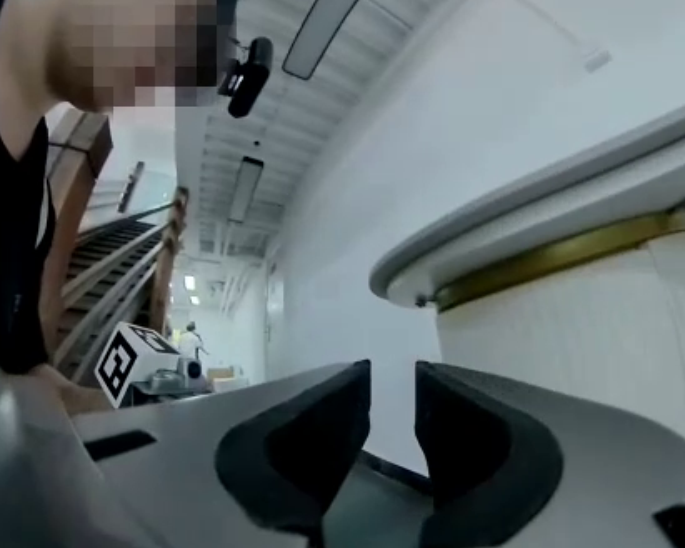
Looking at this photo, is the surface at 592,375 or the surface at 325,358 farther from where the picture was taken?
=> The surface at 325,358
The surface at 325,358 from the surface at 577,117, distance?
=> 1933 mm
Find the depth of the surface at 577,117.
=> 443 mm
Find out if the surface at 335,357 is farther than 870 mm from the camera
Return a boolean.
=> True
